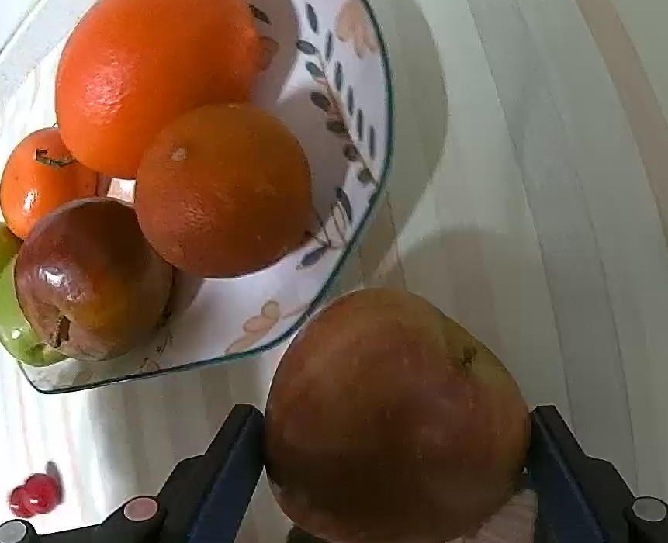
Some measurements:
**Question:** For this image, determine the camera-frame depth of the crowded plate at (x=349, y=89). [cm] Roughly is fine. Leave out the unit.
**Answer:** 15

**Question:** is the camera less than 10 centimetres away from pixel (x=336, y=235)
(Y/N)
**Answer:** N.

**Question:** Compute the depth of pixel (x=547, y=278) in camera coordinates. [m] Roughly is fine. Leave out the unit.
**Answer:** 0.13

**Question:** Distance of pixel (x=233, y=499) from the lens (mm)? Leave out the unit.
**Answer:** 85

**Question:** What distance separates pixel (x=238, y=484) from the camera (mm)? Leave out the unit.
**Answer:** 88

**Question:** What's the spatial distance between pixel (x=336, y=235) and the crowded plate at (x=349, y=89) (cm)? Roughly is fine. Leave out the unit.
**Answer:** 5

